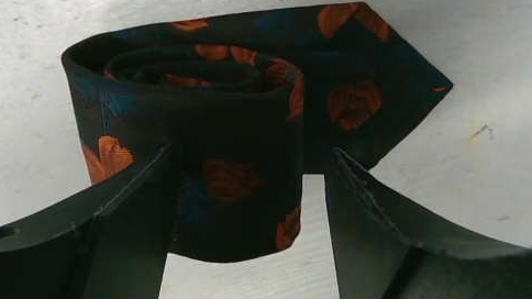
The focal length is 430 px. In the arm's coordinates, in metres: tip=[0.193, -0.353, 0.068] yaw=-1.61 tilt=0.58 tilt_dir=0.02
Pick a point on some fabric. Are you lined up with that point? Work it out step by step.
Fabric: at (288, 110)
Going straight down, the gripper lands at: (251, 154)
Gap right in the picture ≈ 0.012 m
Gap up in the picture ≈ 0.017 m
Picture right, in the arm's axes = (cos(yaw), sin(yaw)) = (cos(-1.61), sin(-1.61)) = (-0.039, -0.999)
Picture up, in the arm's axes = (-sin(yaw), cos(yaw)) = (0.999, -0.039)
Move = gap right × picture right + gap up × picture up = 0.012 × (-0.039, -0.999) + 0.017 × (0.999, -0.039) = (0.017, -0.013) m
Goal = tip + move = (0.193, -0.353) + (0.017, -0.013) = (0.210, -0.366) m
Length of the move = √(0.017² + (-0.013)²) = 0.021 m
Lined up (within 0.02 m)? 0.021 ≥ 0.02, so no
